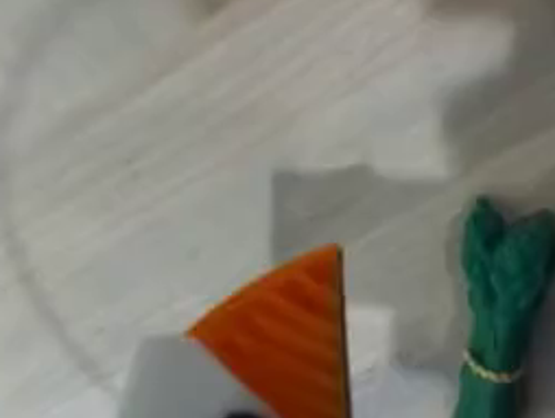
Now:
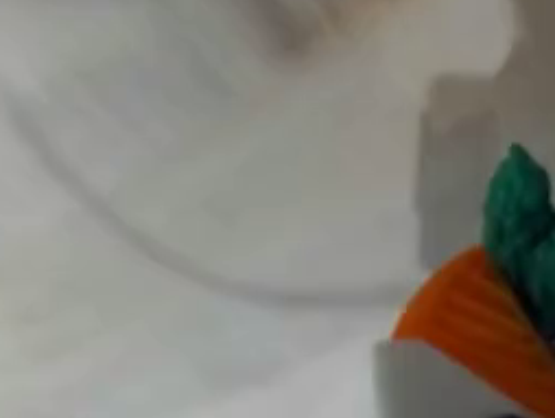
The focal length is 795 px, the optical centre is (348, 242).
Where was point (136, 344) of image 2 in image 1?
[41, 315]
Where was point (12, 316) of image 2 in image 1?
out of view
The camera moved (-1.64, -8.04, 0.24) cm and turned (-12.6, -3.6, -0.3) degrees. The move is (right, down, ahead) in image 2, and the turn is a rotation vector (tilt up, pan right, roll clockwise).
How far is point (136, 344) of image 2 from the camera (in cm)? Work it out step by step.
In image 1: (41, 315)
Lens distortion: small
Without the rotation = (41, 315) rotated by (12.6, 3.6, 0.3) degrees = (96, 138)
Parallax in y = 138 - 344 = -206 px
Pixels from centre = 138 - 242 = -104 px
Depth = (focal length · move down - pixels from centre · move ahead) / parallax = (795 · (-8.04) - (-104) · 0.24) / (-206) = (-6391.8 - (-24.96)) / (-206) = -6366.84 / (-206) = 30.9 cm
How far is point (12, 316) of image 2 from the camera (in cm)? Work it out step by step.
In image 1: out of view, so can't triangulate
Depth by eye ≈ 31.3 cm
